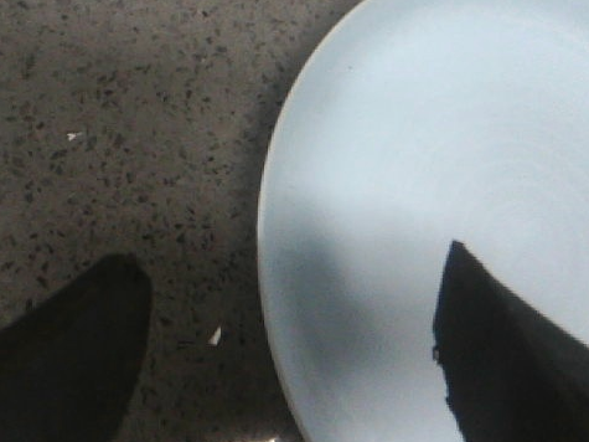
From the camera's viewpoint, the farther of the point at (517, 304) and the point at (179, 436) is the point at (179, 436).
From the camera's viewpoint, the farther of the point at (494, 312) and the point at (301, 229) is the point at (301, 229).
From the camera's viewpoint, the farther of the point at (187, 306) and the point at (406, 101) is the point at (406, 101).
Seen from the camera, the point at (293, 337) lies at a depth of 173 mm.
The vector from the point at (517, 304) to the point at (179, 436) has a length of 104 mm.
